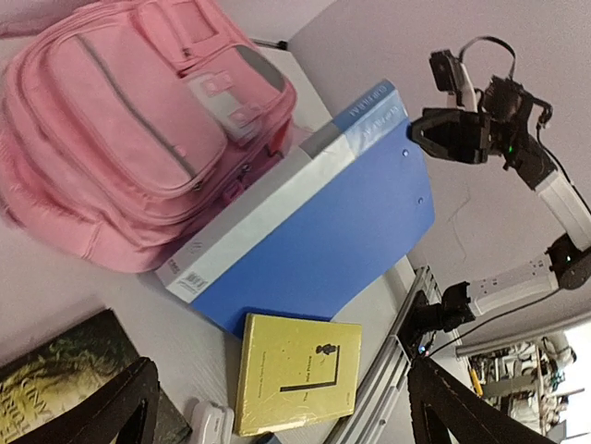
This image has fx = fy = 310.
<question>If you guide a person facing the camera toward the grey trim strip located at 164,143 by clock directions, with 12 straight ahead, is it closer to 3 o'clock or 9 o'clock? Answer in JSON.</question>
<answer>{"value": "3 o'clock"}</answer>
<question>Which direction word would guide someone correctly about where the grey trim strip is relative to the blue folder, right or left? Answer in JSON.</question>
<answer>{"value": "left"}</answer>
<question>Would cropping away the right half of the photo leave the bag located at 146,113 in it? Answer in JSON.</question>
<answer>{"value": "yes"}</answer>
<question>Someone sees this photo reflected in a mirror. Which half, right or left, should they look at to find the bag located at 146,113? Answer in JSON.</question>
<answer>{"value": "right"}</answer>
